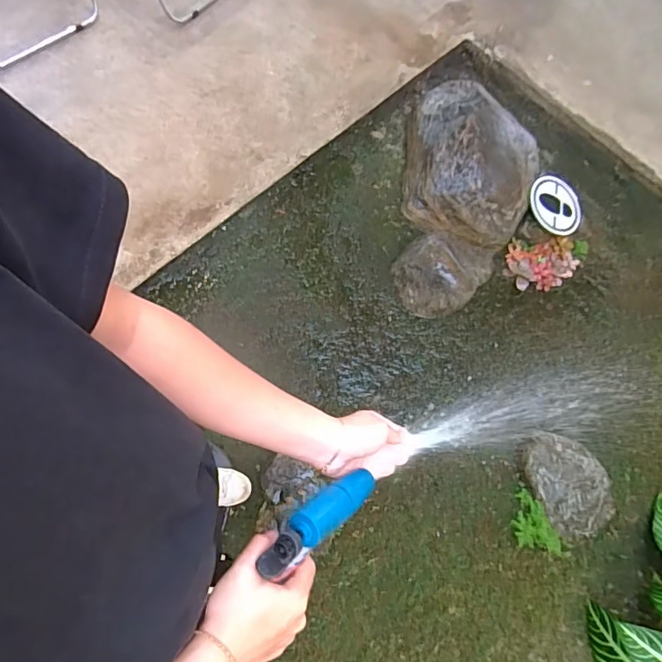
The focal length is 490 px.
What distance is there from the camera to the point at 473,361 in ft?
4.319

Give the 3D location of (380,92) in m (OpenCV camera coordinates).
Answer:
(0.155, -0.774, 1.620)

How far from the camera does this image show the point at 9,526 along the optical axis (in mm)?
169

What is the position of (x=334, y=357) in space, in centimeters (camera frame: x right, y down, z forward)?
(0.6, 7.1, 129.9)

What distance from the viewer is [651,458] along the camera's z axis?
3.941 ft

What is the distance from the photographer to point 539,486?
3.717 feet

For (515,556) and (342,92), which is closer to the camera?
(515,556)

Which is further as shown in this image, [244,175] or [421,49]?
[421,49]

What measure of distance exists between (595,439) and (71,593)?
1292 mm

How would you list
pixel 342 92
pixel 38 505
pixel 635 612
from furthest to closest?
pixel 342 92
pixel 635 612
pixel 38 505

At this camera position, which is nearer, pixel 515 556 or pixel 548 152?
pixel 515 556

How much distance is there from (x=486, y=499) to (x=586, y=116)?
4.262ft

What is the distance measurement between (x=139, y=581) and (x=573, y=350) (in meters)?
1.312

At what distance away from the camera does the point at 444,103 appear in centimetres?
152.2

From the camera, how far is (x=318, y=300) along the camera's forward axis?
136.2cm

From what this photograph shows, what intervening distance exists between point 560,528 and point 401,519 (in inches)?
13.89

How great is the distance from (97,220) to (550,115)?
5.776 ft

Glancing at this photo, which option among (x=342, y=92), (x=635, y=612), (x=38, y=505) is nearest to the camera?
(x=38, y=505)

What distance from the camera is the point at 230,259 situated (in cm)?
139.2

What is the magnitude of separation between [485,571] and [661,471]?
49.7cm

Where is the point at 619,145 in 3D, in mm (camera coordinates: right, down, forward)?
(910, -586, 1629)

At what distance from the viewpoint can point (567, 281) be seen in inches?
56.12

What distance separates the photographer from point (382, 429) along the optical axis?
18.03 inches
